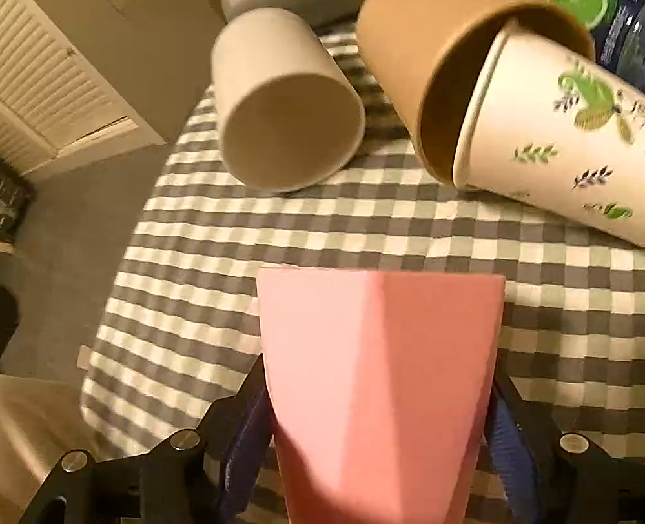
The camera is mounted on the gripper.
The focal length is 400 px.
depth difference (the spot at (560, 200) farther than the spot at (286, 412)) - 0.023 m
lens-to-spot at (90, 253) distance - 1.181 m
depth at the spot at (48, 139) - 1.403 m
